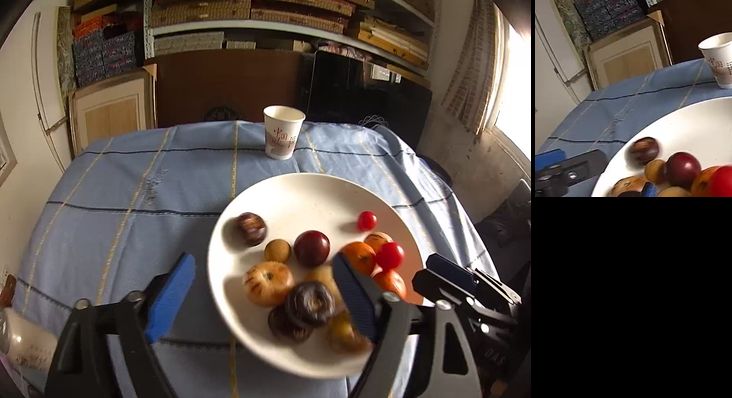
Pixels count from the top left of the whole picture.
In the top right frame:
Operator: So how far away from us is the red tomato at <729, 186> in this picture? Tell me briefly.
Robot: Close to 14.7 cm.
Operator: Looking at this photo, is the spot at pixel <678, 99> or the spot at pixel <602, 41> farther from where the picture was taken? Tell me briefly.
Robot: The spot at pixel <602, 41> is deeper.
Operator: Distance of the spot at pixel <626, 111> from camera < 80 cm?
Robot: Yes.
